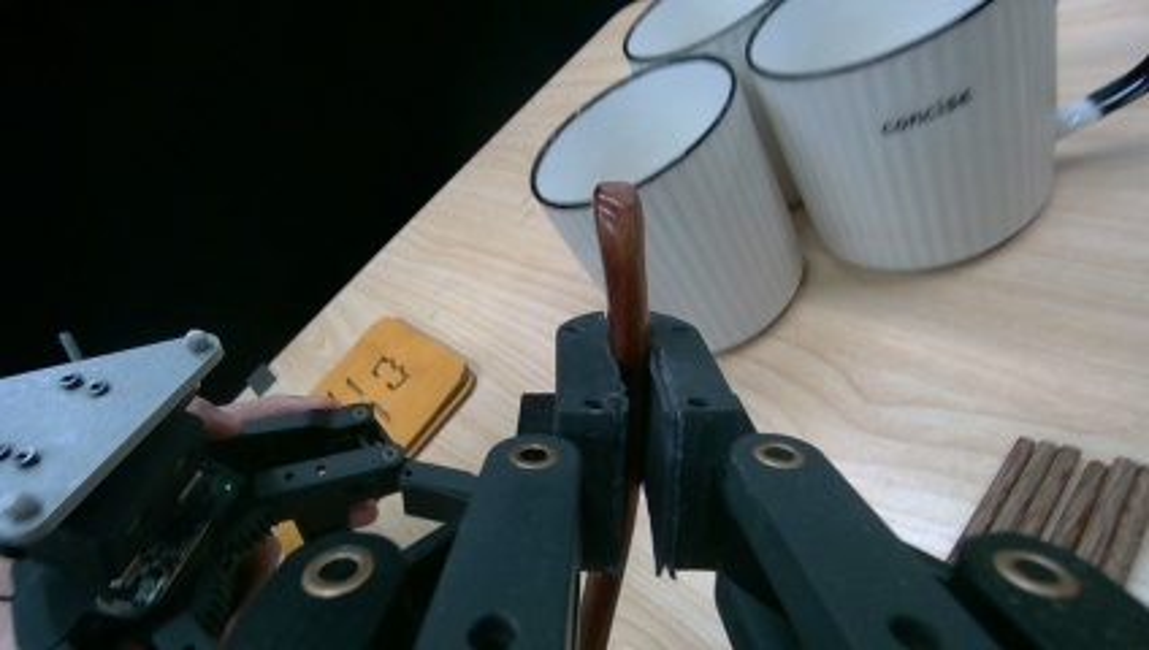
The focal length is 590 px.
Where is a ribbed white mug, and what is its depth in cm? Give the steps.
Position in the image: (659, 136)
Endpoints: (614, 84), (719, 348)
Size in pixels = √((719 − 614)² + (348 − 84)²) = 284 px
Actual size ≈ 12.2 cm
Depth = focal length × actual size ÷ size in pixels = 590 × 12.2 ÷ 284 = 25.3 cm
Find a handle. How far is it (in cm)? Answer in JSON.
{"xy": [1088, 109], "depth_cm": 20.5}
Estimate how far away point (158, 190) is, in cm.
100.2
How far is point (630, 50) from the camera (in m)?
0.271
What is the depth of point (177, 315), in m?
1.061
